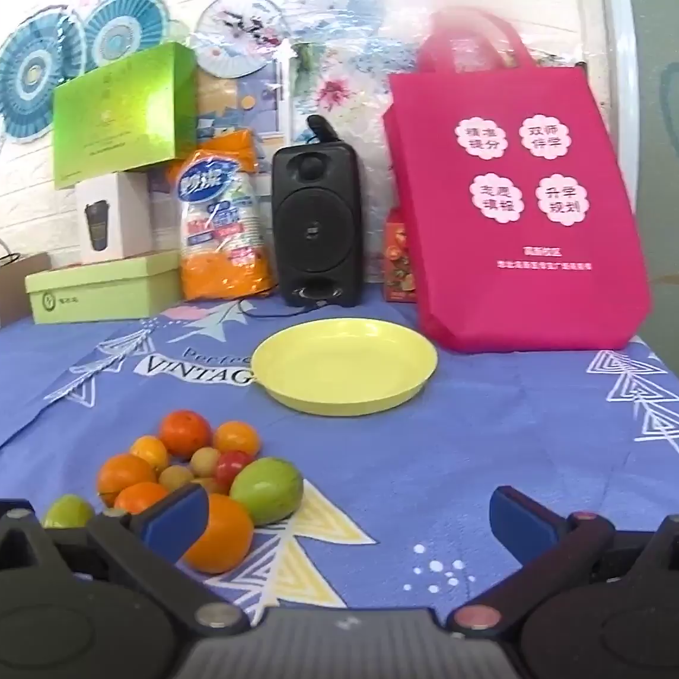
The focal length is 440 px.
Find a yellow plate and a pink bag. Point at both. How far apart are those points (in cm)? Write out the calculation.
Yellow plate: pixel (347, 367), depth ≈ 45.6 cm
Pink bag: pixel (525, 247), depth ≈ 47.6 cm
Difference in the image plane ≈ 25.6 cm
Depth difference = 47.6 − 45.6 = 2.0 cm
Straight-line distance = √(difference in the image plane² + depth difference²) = √(25.6² + 2.0²) = 25.7 cm
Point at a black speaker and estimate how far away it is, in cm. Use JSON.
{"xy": [317, 194], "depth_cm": 55.5}
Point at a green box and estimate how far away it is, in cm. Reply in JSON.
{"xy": [129, 113], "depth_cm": 55.4}
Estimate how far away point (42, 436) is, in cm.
34.4
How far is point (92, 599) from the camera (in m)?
0.05
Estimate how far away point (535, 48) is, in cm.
50.1
